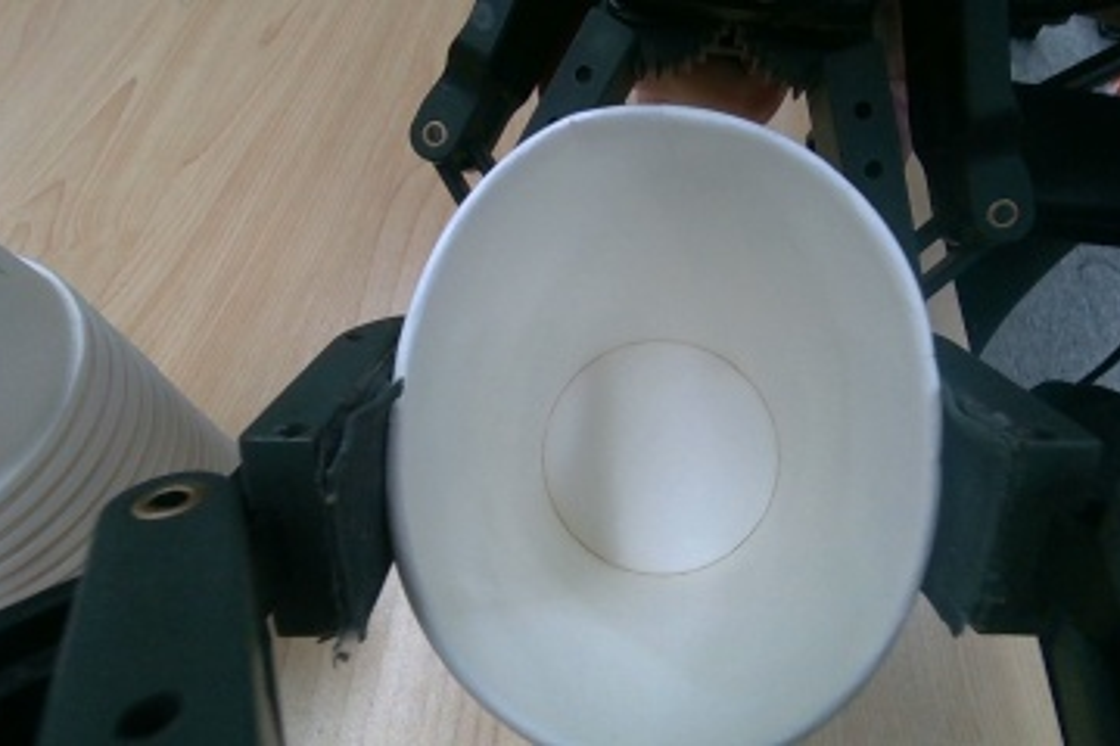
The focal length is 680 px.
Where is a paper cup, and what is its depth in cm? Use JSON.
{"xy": [667, 452], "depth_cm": 10.5}
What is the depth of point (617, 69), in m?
0.12
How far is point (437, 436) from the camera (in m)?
0.09
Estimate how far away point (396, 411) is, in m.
0.08
